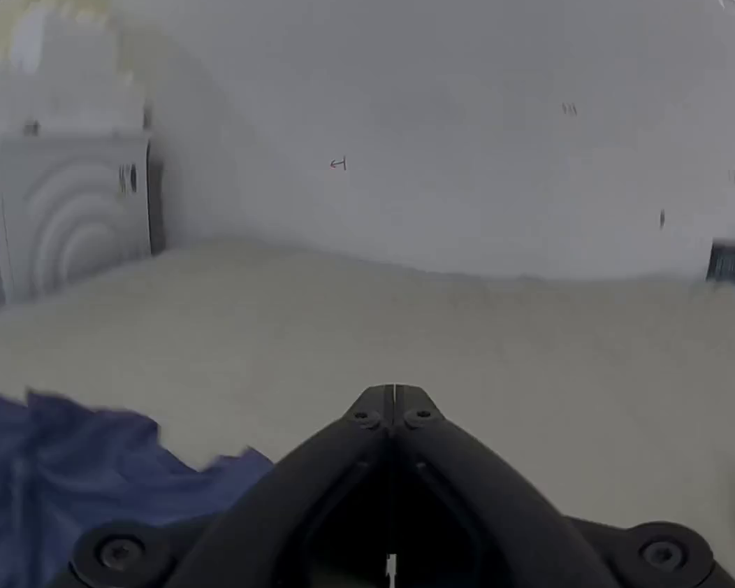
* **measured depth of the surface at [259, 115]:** 1068 millimetres
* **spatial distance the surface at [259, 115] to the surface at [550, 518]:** 1207 millimetres
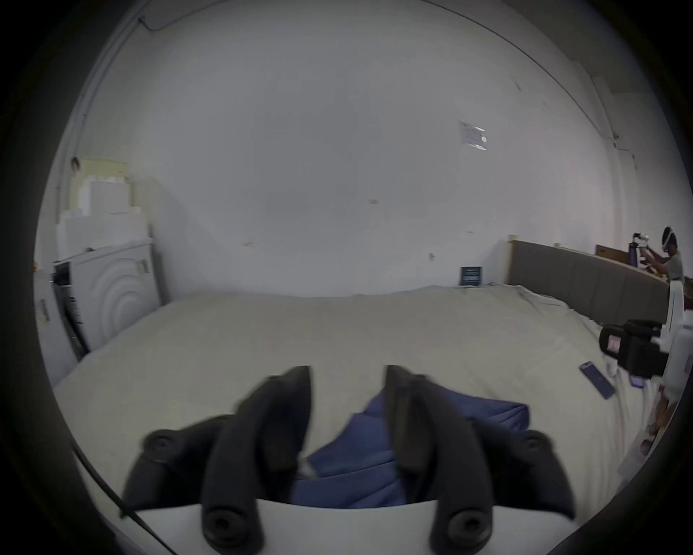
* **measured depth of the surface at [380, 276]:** 1083 millimetres
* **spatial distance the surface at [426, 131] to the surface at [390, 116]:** 219 millimetres
